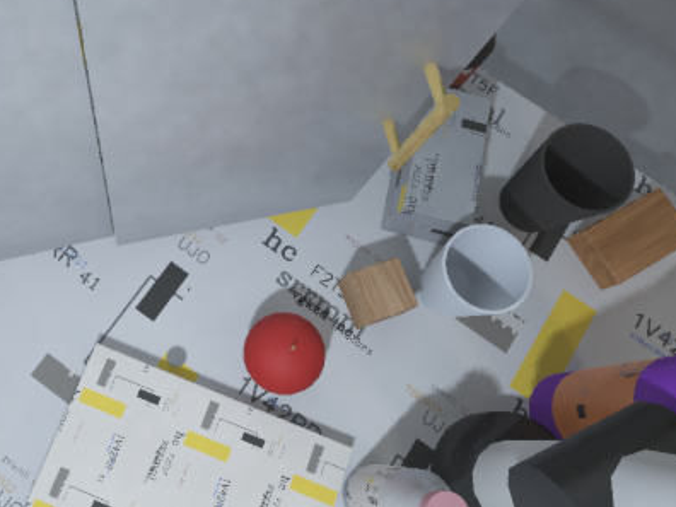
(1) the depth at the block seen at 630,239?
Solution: 75.5 centimeters
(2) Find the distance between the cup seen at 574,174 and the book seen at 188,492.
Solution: 47.6 centimeters
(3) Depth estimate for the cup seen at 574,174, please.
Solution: 74.6 centimeters
